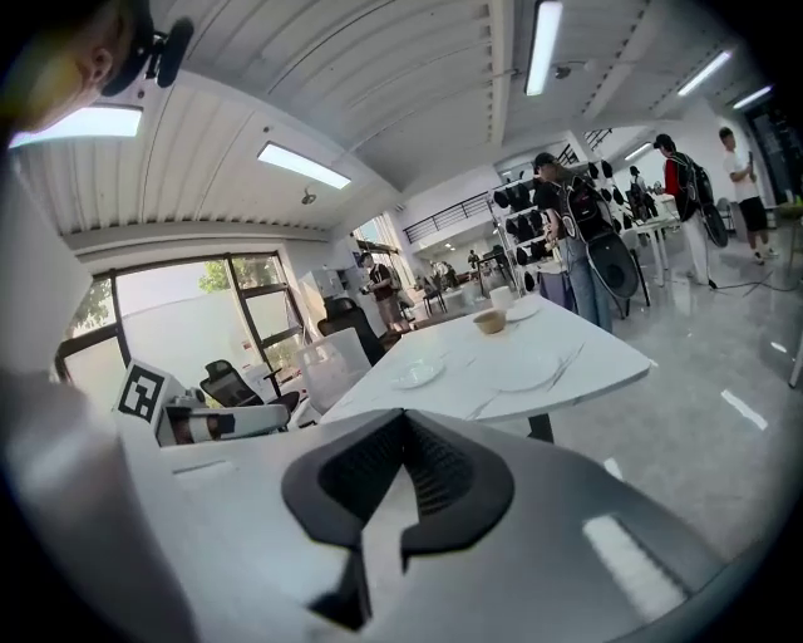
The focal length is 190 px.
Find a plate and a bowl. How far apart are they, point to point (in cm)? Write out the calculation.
Plate: at (419, 372), depth ≈ 52.1 cm
Bowl: at (489, 322), depth ≈ 55.7 cm
Offset across the image ≈ 26.1 cm
Depth offset = 55.7 - 52.1 = 3.6 cm
Straight-line distance = √(offset across the image² + depth offset²) = √(26.1² + 3.6²) = 26.3 cm
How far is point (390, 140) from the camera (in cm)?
194.8
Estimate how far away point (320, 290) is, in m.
2.924
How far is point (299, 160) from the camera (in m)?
1.369
